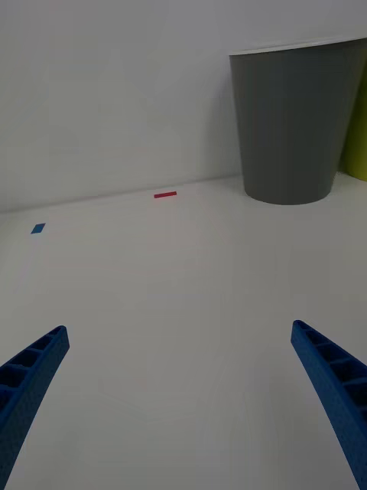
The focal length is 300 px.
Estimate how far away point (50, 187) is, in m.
0.622
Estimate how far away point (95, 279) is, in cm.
40.3
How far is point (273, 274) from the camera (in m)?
0.365
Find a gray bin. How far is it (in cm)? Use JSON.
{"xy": [292, 121], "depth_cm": 42.9}
